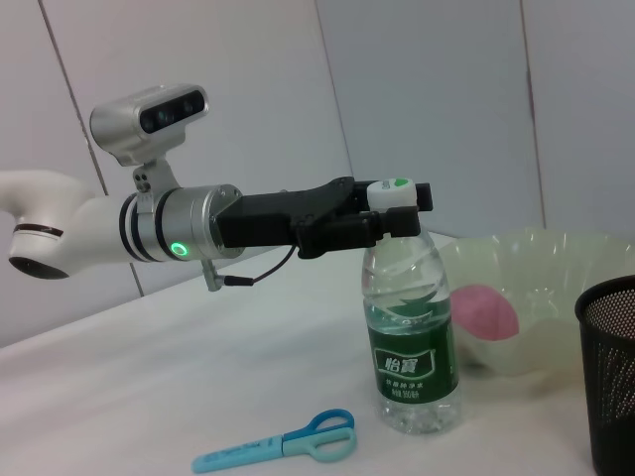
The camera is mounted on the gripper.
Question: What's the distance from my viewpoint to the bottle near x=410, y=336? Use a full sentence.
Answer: The range from the camera to the bottle near x=410, y=336 is 15.6 in.

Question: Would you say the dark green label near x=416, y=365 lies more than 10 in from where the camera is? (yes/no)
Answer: Yes.

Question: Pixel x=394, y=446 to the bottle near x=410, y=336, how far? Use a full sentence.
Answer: Going straight from pixel x=394, y=446 to the bottle near x=410, y=336 covers 3.2 in.

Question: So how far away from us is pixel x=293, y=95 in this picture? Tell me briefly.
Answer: Pixel x=293, y=95 appears at a camera distance of 36.0 in.

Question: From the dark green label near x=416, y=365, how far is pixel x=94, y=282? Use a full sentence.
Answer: The actual distance between the dark green label near x=416, y=365 and pixel x=94, y=282 is close to 22.4 in.

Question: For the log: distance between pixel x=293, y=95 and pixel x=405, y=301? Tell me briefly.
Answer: From pixel x=293, y=95 to pixel x=405, y=301 it is 23.3 in.

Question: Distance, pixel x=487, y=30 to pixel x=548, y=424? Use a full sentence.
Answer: Measured in 3D, the distance from pixel x=487, y=30 to pixel x=548, y=424 is 16.0 in.

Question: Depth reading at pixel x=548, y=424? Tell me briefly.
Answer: The depth of pixel x=548, y=424 is 16.0 in.

